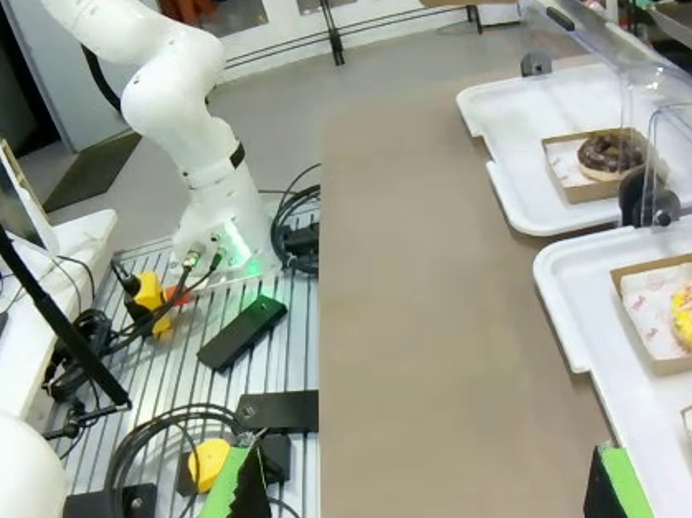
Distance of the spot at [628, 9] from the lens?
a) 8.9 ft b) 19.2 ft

a

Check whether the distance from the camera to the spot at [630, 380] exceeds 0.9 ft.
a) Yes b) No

a

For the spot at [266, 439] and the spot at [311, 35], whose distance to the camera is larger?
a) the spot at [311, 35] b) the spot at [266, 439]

a

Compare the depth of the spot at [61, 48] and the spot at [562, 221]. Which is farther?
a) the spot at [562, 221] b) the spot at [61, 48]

b

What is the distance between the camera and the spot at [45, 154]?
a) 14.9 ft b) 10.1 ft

a

